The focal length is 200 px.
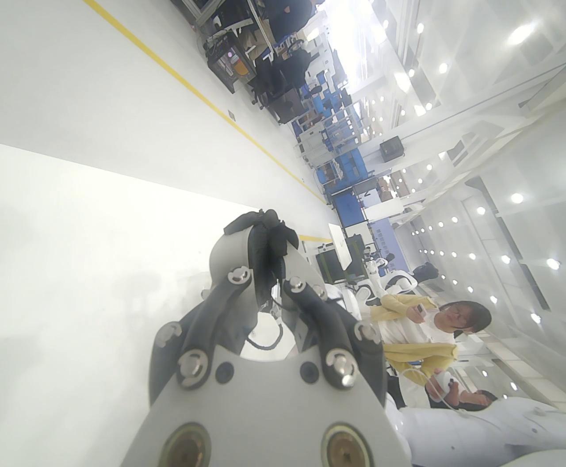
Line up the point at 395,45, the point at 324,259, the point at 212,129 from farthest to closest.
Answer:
the point at 395,45
the point at 324,259
the point at 212,129

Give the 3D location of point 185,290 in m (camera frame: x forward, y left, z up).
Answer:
(0.458, 0.203, -0.136)

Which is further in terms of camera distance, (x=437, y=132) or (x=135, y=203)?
(x=437, y=132)

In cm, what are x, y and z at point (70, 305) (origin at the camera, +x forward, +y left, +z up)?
(28.9, 29.6, -10.7)

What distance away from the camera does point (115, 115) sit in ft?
4.010

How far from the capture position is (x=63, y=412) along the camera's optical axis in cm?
25.0

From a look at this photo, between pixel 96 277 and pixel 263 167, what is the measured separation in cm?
285.4

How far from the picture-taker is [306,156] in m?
5.685

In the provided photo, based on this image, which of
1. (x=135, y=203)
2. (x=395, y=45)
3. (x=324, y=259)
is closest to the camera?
(x=135, y=203)

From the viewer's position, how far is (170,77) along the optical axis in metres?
1.800

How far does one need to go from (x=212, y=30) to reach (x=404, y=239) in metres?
8.507

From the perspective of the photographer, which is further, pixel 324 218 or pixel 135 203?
pixel 324 218

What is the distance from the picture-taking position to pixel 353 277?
2985 mm

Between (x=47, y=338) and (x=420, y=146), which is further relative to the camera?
(x=420, y=146)

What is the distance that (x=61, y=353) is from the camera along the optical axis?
0.266 m

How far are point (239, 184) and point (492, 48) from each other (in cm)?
674.7

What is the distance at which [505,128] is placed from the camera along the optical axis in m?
4.818

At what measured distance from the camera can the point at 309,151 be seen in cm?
557.2

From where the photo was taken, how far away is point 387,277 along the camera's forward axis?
8.053 ft

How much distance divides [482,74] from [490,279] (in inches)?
236.14

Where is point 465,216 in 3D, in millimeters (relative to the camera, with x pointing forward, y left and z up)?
(6844, -6710, 559)

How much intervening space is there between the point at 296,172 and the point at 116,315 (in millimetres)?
4473

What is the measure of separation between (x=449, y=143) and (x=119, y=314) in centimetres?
788.3
